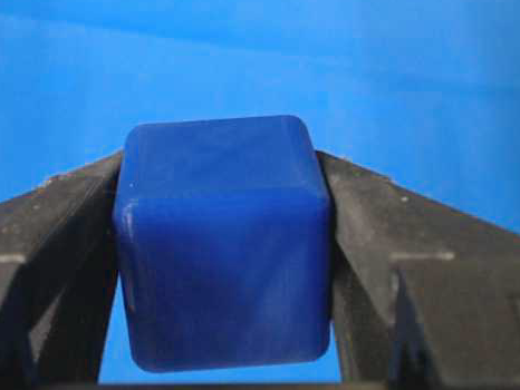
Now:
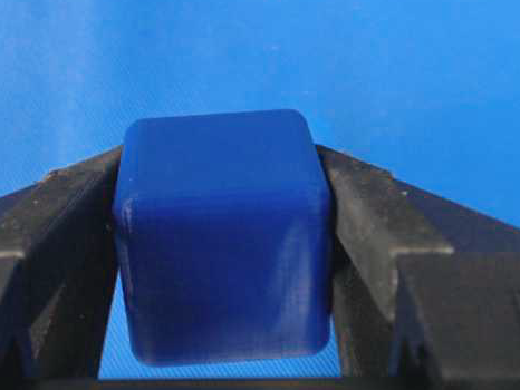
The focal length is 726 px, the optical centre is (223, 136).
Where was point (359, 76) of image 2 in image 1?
hidden
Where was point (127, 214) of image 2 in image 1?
moved
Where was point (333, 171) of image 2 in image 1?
on the gripper
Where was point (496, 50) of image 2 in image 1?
hidden
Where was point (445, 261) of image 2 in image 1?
on the gripper
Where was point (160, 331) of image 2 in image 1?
moved
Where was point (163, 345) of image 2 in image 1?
moved
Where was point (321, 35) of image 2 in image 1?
hidden
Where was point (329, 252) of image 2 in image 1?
on the gripper
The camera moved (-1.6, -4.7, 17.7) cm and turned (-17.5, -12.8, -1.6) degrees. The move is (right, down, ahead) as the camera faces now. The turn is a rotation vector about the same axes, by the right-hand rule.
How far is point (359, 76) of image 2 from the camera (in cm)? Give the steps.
Same point in image 1: hidden, so can't triangulate
Depth ≈ 24.7 cm
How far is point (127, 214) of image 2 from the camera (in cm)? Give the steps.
Same point in image 1: it moved, so can't triangulate
Depth ≈ 11.5 cm
